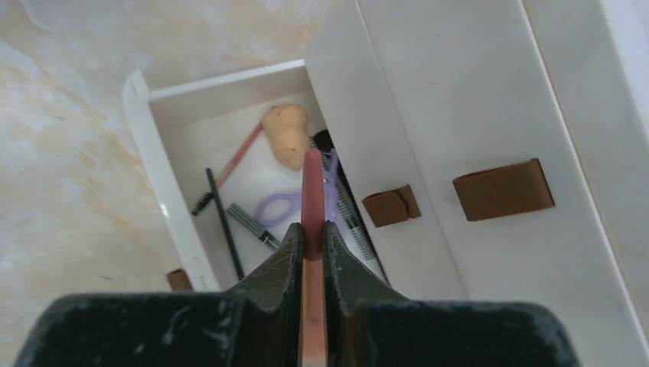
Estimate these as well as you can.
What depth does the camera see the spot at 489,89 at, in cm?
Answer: 13.2 cm or so.
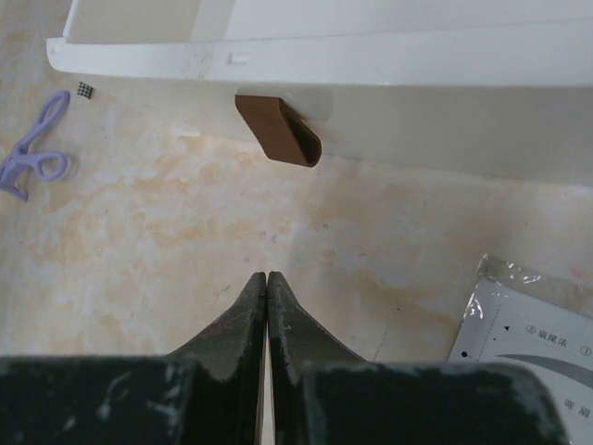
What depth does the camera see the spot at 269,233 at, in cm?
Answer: 20.0 cm or so.
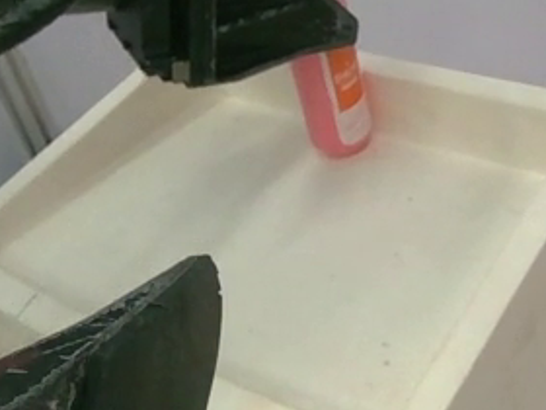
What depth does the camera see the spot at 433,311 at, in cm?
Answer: 33.5 cm or so.
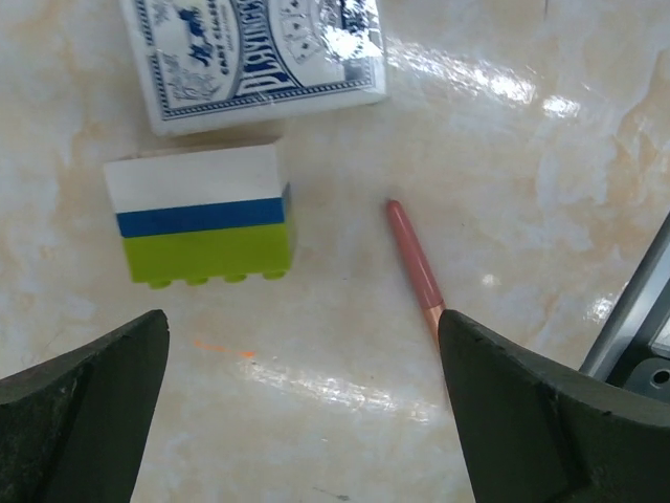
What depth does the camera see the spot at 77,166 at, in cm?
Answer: 19.1 cm or so.
